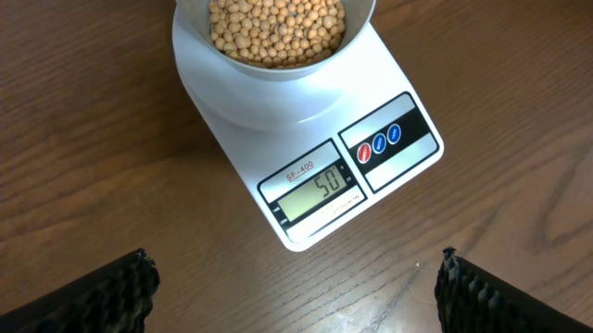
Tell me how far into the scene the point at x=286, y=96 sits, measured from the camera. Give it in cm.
21.2 centimetres
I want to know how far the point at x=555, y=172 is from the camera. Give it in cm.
26.2 centimetres
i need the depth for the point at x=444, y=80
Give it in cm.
26.3 centimetres
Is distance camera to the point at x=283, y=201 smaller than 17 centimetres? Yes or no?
no
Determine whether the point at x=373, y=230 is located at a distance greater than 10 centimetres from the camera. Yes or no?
yes
